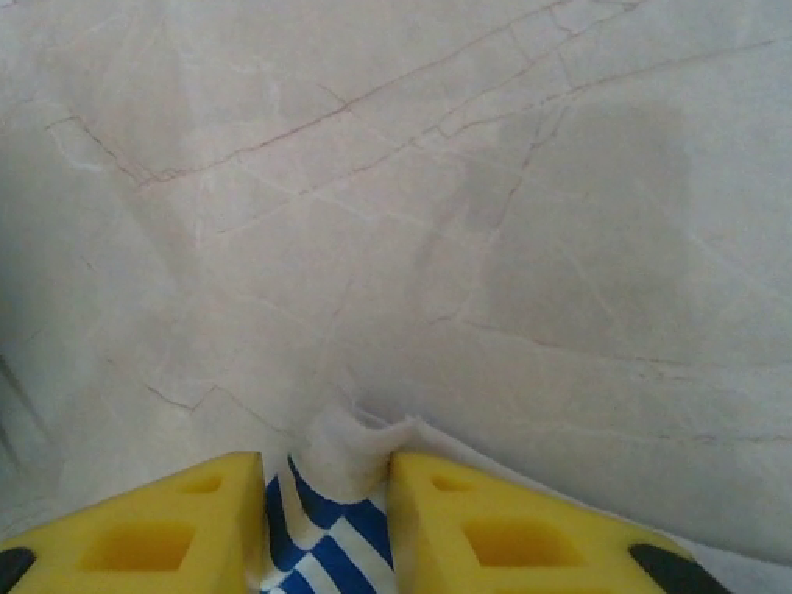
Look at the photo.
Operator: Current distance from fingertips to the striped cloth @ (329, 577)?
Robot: 1.6 centimeters
